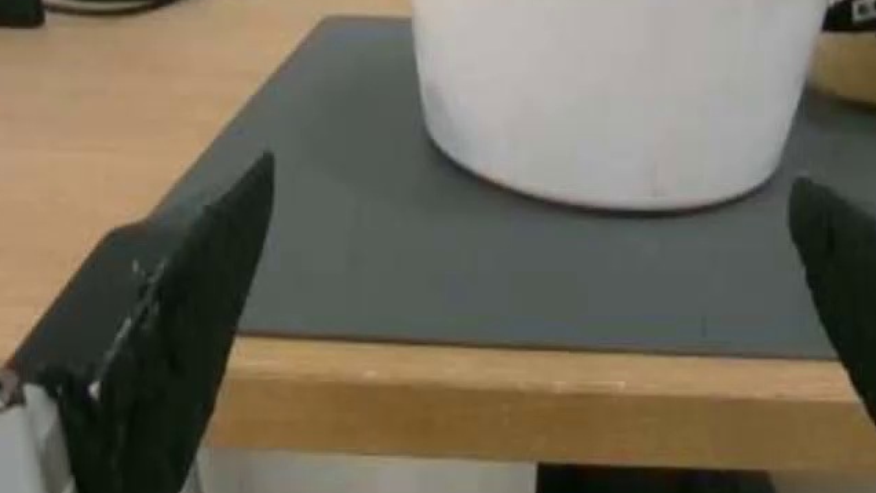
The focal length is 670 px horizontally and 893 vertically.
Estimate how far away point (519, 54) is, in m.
0.274
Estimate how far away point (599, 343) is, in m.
0.240
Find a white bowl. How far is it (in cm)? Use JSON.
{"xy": [613, 37], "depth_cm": 26.3}
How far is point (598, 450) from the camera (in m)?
0.238
